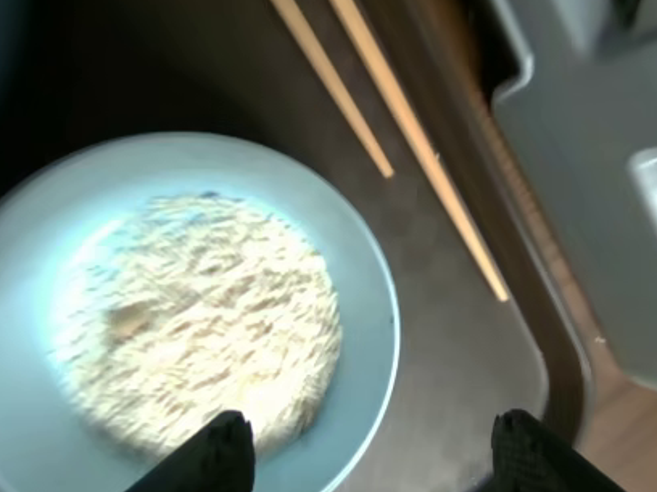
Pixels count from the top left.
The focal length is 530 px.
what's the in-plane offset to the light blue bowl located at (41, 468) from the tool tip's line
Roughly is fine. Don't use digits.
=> Left ten centimetres, then down five centimetres
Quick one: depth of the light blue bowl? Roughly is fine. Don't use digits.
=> Fifteen centimetres
